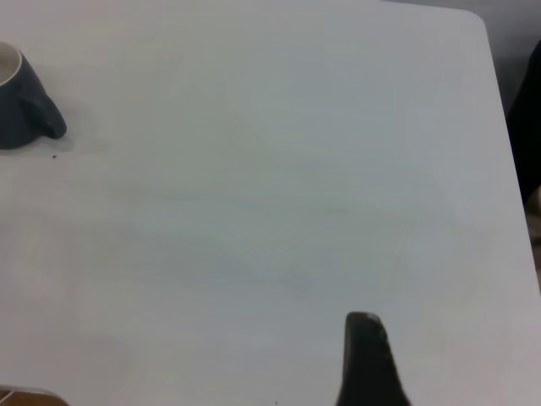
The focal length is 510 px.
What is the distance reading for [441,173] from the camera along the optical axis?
1.892 ft

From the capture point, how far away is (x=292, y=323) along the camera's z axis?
478mm

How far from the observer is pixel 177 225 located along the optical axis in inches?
20.70

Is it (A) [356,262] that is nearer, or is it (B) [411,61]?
(A) [356,262]

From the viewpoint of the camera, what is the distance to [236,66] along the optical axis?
0.647 metres

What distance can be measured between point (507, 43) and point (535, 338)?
0.493m

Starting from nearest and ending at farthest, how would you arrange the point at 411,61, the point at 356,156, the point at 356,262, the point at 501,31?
the point at 356,262, the point at 356,156, the point at 411,61, the point at 501,31

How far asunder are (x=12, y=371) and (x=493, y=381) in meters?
0.419

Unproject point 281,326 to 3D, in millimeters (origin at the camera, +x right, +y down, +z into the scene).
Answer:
(14, 111, 476)

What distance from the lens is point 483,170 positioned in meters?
0.582

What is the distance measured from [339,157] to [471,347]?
237 mm

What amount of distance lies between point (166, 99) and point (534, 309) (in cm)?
45.4

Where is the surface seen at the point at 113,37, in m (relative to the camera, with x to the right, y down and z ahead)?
(-0.194, -0.217, 0.662)

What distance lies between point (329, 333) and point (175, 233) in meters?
0.180

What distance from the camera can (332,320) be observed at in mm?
482

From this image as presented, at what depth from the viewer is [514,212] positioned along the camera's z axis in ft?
1.820

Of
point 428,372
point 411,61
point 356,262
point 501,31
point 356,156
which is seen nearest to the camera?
point 428,372

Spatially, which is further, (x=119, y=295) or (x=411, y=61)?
(x=411, y=61)

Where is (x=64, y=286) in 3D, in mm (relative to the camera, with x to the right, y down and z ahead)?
(-189, 74, 486)

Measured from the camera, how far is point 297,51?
26.26 inches

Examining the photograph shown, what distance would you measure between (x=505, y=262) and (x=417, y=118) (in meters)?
0.197

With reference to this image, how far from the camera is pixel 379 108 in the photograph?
62.3cm

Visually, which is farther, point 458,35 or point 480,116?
point 458,35
